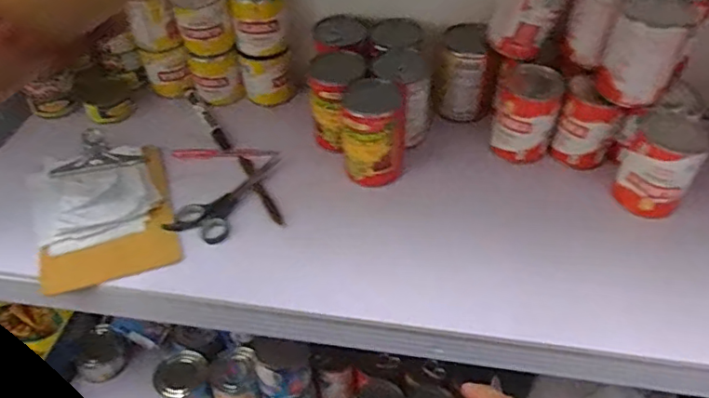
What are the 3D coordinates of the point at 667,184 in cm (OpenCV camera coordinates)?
(34.5, -1.6, 62.2)

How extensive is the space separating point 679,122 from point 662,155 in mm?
40

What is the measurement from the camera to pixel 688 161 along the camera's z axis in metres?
0.594

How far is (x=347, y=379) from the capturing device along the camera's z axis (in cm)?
91.2

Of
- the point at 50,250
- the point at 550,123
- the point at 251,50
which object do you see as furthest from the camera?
the point at 251,50

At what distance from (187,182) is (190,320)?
0.572ft

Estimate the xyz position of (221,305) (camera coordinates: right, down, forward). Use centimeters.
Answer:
(-14.0, 11.2, 59.4)

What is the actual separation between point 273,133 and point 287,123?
2.7 centimetres

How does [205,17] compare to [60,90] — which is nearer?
[205,17]

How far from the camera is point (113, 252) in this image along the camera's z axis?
61.9 centimetres

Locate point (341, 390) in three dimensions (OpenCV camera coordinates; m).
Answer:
(-0.021, 0.313, 0.923)

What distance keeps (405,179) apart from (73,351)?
636mm

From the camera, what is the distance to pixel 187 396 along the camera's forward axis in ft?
2.919

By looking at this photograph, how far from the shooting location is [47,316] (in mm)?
947

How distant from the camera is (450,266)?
0.758 metres

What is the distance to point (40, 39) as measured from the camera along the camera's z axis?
0.615 feet

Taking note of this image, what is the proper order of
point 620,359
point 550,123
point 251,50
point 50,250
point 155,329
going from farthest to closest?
1. point 155,329
2. point 251,50
3. point 550,123
4. point 50,250
5. point 620,359

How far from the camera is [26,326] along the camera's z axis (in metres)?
0.928

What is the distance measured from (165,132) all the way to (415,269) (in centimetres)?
38.4

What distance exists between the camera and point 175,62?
0.792 meters

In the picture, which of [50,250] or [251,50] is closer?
[50,250]

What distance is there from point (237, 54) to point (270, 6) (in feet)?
0.271

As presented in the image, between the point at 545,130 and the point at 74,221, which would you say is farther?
the point at 545,130
